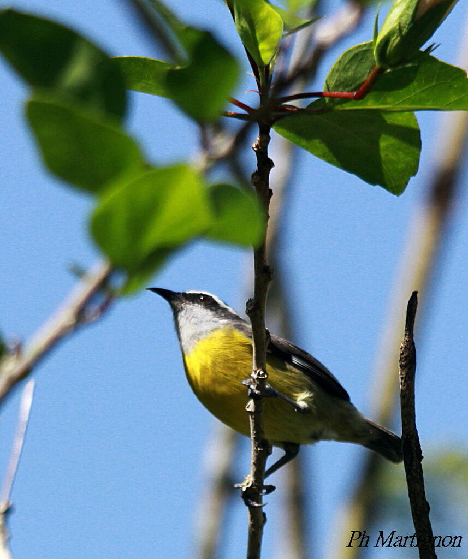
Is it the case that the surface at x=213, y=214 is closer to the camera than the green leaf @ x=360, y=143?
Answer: Yes.
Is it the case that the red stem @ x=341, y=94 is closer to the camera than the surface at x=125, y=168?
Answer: No.
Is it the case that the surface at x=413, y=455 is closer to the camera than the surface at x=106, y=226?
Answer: No.
